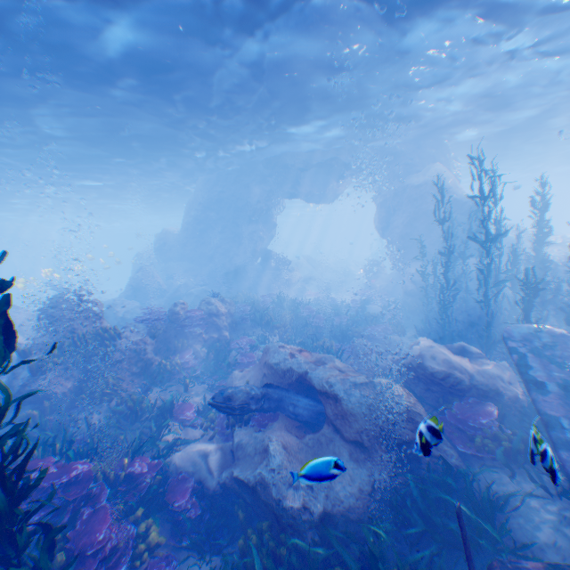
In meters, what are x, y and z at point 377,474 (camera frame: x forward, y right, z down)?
(6.60, 2.14, 4.38)

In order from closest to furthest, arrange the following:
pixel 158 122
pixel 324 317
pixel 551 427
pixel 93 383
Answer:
pixel 551 427 → pixel 93 383 → pixel 158 122 → pixel 324 317

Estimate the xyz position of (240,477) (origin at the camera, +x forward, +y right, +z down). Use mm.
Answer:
(6824, -1056, 4617)

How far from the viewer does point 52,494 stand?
397cm

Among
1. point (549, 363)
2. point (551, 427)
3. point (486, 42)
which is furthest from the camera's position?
point (486, 42)

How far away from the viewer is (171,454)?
836 cm

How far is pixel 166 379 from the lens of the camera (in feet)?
37.2

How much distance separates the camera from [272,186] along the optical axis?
25172 mm

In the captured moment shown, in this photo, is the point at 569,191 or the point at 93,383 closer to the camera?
the point at 93,383

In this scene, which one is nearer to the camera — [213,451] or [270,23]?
[213,451]

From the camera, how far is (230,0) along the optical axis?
8234 mm

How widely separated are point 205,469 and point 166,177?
25413mm

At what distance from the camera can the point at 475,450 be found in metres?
7.07

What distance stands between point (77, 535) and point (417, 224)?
950 inches

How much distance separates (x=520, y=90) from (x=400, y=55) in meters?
9.19

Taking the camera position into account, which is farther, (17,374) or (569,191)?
(569,191)

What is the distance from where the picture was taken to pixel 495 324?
14.0m

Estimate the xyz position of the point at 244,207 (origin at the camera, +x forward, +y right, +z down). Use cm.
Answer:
(2614, -372, -715)

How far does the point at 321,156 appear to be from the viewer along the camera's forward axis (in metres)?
22.1

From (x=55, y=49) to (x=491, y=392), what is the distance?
17.5m

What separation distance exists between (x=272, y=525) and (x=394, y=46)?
52.0 ft

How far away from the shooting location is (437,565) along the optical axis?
489 centimetres

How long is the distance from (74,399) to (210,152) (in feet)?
57.4
